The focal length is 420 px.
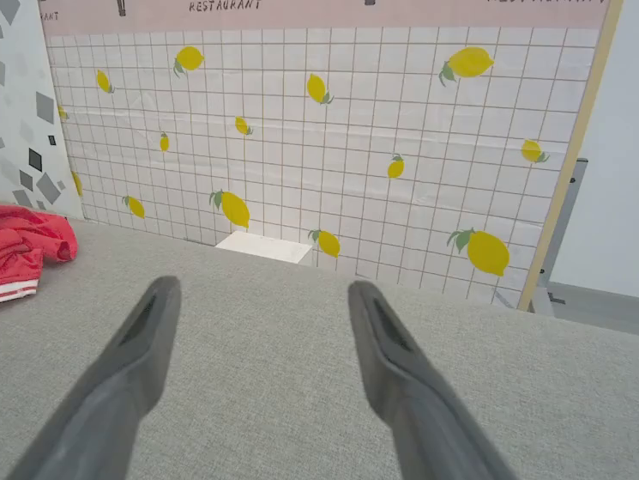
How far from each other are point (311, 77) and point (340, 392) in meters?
0.726

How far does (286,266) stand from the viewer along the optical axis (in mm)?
499

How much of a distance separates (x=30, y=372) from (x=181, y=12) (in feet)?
2.826

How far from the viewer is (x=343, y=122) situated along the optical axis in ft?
2.935

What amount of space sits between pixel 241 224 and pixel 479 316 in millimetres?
750

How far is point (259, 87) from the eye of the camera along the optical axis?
0.918 m

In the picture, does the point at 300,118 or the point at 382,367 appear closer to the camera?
the point at 382,367

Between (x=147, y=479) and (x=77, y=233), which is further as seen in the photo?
(x=77, y=233)

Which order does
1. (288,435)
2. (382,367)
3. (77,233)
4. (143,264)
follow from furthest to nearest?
1. (77,233)
2. (143,264)
3. (288,435)
4. (382,367)

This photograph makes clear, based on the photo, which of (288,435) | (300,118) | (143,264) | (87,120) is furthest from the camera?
(87,120)

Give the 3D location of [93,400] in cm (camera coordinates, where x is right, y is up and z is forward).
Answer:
(-3.8, -2.7, 6.6)

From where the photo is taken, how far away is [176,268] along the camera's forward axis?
1.496ft

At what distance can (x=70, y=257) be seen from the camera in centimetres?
45.1

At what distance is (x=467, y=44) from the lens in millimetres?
781

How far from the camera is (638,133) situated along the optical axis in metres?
0.920

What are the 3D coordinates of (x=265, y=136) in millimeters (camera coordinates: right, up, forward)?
(-123, 236, 960)

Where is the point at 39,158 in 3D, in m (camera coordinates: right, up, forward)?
(-0.881, 0.262, 1.217)

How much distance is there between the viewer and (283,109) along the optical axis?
923 mm

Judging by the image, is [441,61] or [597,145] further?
[597,145]

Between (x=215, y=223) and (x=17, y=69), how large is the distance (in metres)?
0.746

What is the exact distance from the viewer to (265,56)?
889mm

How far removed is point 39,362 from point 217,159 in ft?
2.547

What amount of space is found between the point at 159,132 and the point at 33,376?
868mm
